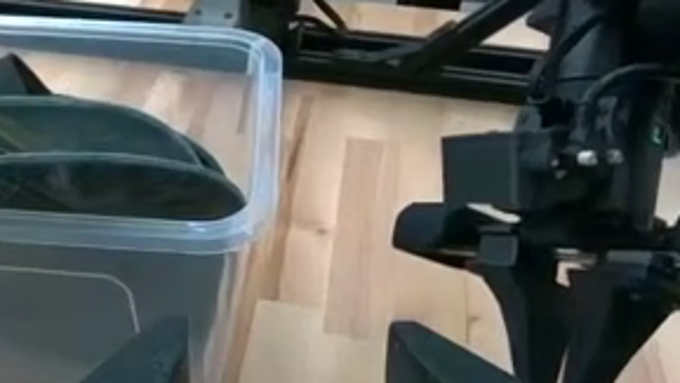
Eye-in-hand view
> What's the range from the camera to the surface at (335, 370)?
491 millimetres.
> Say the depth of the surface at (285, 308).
530 millimetres.
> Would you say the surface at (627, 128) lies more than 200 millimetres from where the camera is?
Yes.
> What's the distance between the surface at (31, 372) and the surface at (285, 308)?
182 millimetres.
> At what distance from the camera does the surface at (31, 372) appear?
410 millimetres.
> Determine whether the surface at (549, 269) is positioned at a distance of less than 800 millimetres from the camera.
Yes.
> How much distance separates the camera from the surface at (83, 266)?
349 millimetres.
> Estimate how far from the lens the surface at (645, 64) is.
326 millimetres.
